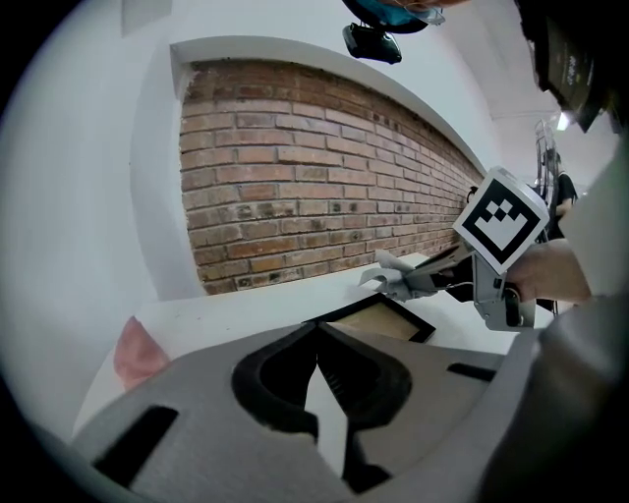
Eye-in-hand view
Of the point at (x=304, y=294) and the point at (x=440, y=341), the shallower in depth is the point at (x=440, y=341).
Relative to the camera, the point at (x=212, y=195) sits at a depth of 0.37 m.
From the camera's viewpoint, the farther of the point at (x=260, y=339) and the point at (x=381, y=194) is the point at (x=381, y=194).
